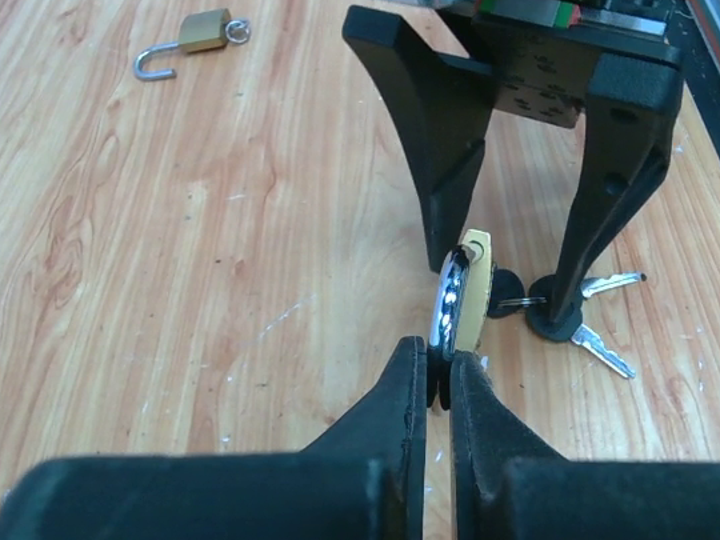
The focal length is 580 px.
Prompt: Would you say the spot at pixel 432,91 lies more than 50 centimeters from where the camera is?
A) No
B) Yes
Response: A)

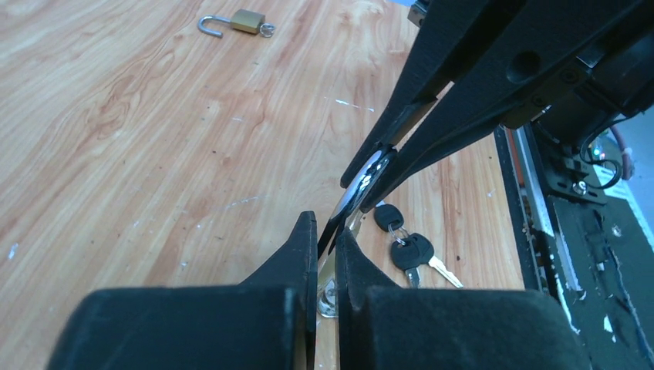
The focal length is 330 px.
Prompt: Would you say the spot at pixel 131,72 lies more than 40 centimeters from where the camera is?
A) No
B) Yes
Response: A)

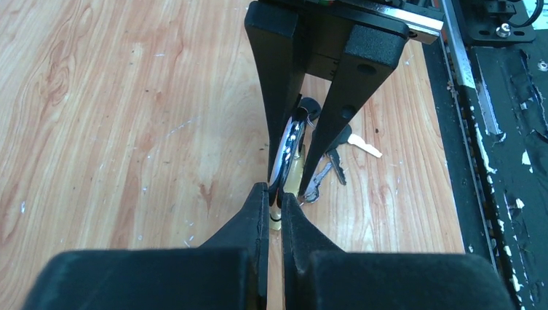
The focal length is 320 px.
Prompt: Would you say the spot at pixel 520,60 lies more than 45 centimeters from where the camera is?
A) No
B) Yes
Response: A)

